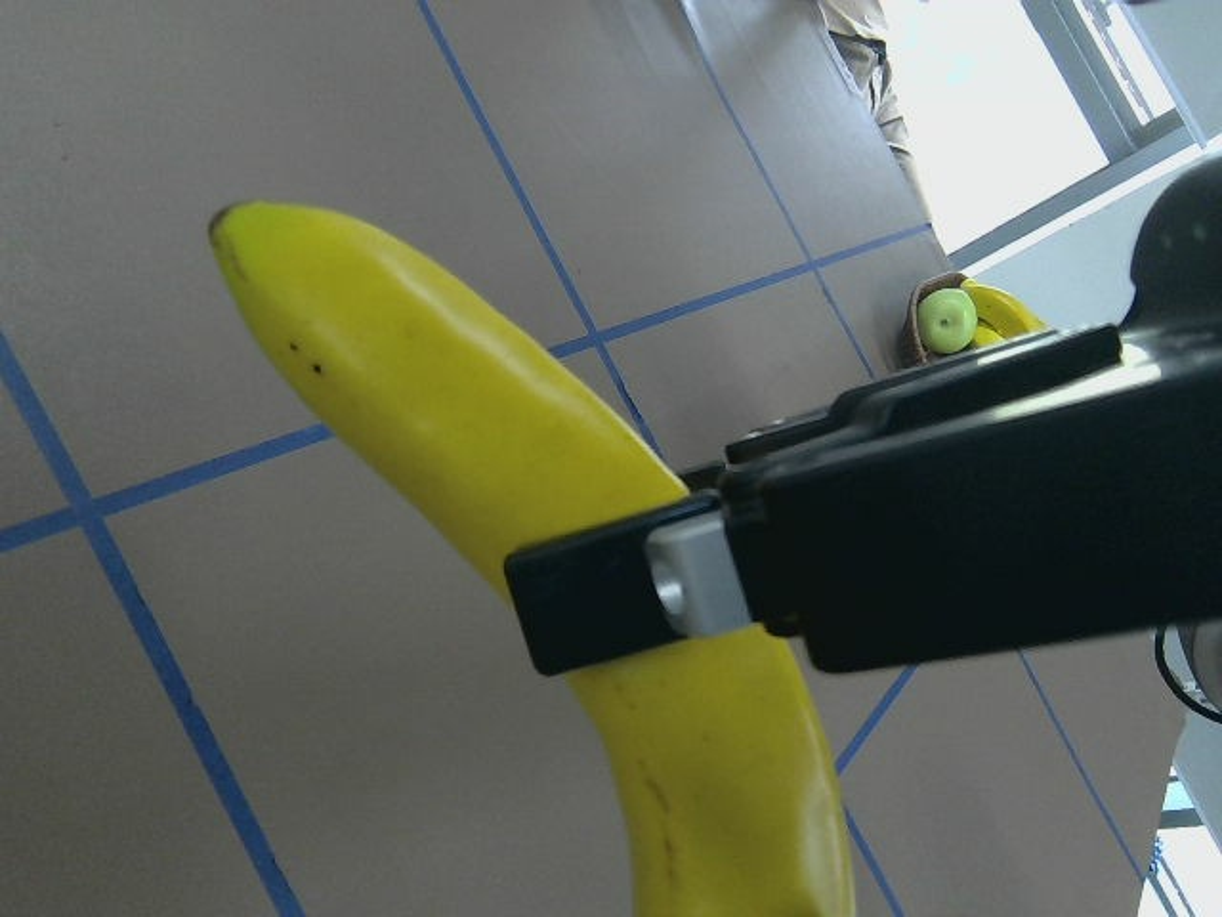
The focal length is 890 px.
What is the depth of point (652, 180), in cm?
84.2
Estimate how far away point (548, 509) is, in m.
0.155
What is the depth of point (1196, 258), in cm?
15.4
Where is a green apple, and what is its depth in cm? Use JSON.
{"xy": [948, 310], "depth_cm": 106.4}
